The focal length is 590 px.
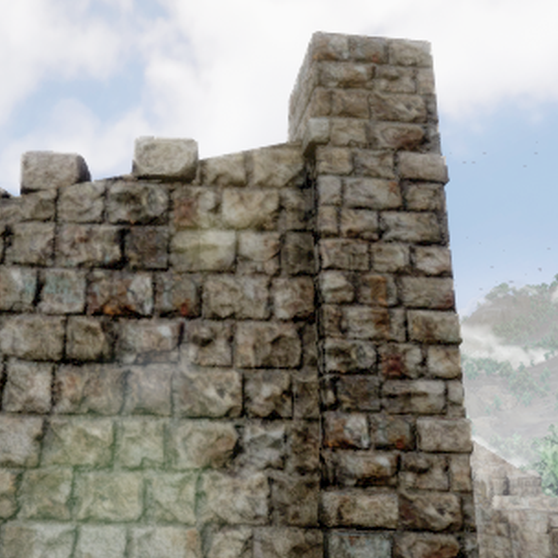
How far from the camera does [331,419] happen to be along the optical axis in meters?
5.42

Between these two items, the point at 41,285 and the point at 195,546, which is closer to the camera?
the point at 195,546

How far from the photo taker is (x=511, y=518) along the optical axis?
22567 mm

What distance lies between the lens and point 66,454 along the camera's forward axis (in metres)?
5.09

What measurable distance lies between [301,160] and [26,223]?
2939 mm

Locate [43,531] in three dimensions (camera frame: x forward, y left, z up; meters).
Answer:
(4.87, 2.09, -2.24)

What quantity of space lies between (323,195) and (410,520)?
3.10m

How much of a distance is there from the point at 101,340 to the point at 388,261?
114 inches

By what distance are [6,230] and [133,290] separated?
142cm

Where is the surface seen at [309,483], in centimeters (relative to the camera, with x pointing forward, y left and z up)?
(549, -25, -190)

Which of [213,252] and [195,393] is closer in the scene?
[195,393]

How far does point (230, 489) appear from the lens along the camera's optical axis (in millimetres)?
5329

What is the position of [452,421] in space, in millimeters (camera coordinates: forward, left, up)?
(5635, -1524, -1299)

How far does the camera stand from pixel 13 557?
4.76m

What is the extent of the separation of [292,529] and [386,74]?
470cm

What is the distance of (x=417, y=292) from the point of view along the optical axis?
595 centimetres

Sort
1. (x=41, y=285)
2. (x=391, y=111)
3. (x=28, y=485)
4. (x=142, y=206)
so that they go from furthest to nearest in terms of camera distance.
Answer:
(x=391, y=111), (x=142, y=206), (x=41, y=285), (x=28, y=485)

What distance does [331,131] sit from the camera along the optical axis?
6238 mm

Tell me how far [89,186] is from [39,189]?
1.67 feet

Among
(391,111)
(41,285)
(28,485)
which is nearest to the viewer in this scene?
(28,485)

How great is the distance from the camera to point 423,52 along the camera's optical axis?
6.74 m

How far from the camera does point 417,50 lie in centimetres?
674

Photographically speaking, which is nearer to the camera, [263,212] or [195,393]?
[195,393]
